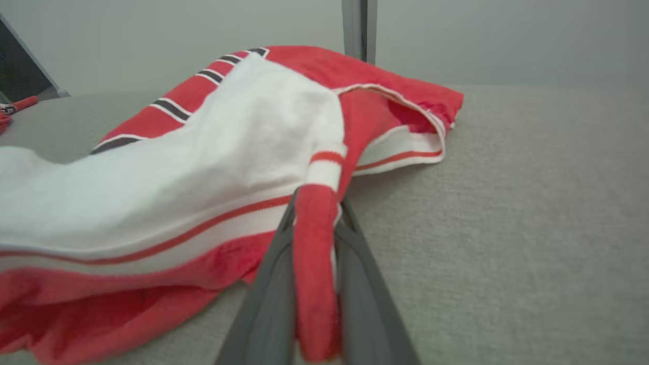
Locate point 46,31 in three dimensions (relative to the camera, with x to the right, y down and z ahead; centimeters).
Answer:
(-77.2, -41.9, 64.8)

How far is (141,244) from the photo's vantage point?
0.087 metres

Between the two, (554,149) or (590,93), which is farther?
(590,93)

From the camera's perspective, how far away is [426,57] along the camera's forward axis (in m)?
0.496

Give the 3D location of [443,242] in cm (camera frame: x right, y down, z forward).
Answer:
(6.0, 3.0, 13.0)

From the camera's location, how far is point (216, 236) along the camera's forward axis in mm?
101

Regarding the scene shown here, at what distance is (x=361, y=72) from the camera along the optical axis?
16.2 centimetres

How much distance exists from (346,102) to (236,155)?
0.188 ft

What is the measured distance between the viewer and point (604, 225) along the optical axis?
12.8 centimetres

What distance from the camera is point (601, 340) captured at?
0.094 m

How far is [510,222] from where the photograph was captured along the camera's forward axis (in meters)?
0.134

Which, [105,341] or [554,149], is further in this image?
[554,149]

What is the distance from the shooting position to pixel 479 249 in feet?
0.412

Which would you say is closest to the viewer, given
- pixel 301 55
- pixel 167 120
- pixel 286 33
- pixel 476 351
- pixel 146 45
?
pixel 476 351

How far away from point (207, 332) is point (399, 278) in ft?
0.294

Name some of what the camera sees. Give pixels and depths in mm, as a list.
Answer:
- garment (224, 151): 92 mm

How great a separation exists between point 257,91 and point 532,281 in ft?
0.478

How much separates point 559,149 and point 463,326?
150 millimetres
